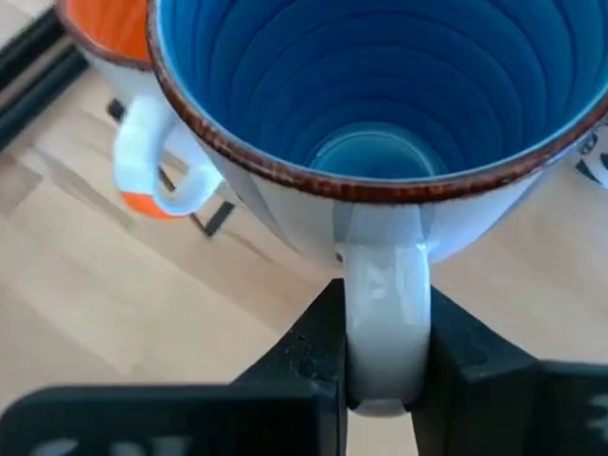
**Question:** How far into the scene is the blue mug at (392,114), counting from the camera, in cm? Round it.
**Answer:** Approximately 15 cm

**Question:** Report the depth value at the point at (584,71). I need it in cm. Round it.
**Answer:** Approximately 7 cm

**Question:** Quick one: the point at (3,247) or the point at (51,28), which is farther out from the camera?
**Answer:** The point at (51,28)

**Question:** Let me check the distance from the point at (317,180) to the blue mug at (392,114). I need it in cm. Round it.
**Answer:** Approximately 10 cm

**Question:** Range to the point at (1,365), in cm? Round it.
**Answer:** Approximately 35 cm

